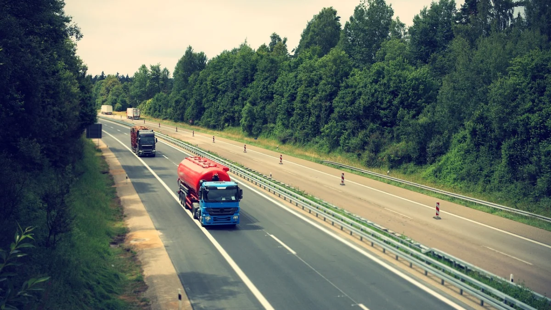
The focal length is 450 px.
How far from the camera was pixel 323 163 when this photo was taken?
188ft

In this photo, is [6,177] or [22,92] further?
[22,92]

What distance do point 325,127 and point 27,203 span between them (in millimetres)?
49604

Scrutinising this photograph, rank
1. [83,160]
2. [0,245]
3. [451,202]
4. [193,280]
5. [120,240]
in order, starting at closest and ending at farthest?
[0,245] < [193,280] < [120,240] < [451,202] < [83,160]

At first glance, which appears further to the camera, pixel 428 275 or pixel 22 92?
pixel 22 92

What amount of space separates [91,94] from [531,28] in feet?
167

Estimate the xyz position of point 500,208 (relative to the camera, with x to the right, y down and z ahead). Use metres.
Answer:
(16.21, 3.87, 32.53)

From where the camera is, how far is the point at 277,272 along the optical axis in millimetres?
19609

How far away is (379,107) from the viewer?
58.3m

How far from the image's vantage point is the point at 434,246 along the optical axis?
78.3 feet

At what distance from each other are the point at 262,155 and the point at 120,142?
2885 centimetres

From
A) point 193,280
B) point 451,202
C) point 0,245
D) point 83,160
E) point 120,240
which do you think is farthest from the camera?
point 83,160

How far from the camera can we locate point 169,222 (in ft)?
93.2

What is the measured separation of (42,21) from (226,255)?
1595cm

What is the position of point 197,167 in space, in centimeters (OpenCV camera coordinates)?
(-522, 86, 3034)

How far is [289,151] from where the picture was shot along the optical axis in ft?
232

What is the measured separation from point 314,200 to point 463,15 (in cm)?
5401

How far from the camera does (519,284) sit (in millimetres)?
18234

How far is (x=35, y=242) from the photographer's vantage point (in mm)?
18109

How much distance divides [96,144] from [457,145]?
55564mm

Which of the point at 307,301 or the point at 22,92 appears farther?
the point at 22,92

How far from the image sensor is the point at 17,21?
20.0 metres

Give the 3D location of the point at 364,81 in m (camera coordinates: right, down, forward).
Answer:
(11.98, -9.85, 60.97)
